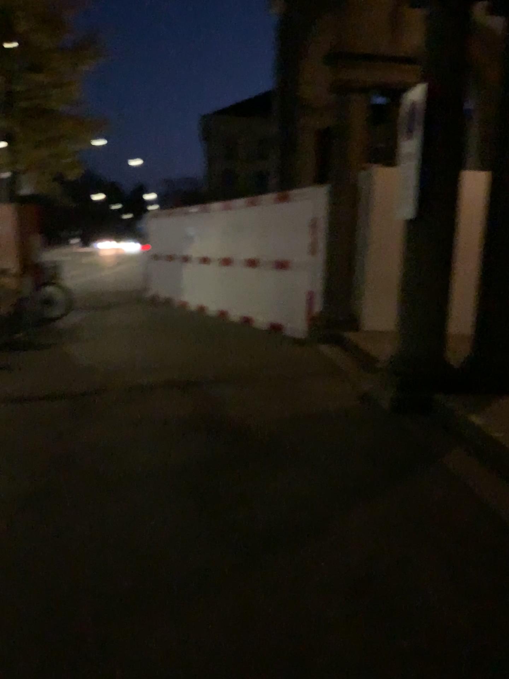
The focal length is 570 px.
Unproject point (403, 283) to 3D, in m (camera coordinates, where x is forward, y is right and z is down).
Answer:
(4.67, 1.22, -0.39)

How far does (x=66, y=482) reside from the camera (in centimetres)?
326

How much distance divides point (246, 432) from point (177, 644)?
2.26 metres

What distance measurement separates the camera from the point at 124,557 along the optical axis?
8.13ft

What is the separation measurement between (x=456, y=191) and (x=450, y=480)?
238 centimetres

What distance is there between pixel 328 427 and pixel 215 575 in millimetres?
2091

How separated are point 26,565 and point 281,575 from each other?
1.07m

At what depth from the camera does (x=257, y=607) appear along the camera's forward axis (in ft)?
7.04

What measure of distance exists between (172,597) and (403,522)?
4.05 ft

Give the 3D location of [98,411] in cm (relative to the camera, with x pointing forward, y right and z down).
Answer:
(464, -126, 64)

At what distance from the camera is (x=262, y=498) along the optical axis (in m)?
3.08

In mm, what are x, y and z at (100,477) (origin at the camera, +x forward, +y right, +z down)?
(3336, -889, 846)

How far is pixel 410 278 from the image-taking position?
183 inches

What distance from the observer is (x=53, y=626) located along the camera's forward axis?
2.03 metres

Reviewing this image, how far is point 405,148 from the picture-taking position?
14.8ft

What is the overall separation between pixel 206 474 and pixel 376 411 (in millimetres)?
1806

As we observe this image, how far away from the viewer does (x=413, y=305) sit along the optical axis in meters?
4.65

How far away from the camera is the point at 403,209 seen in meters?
4.60
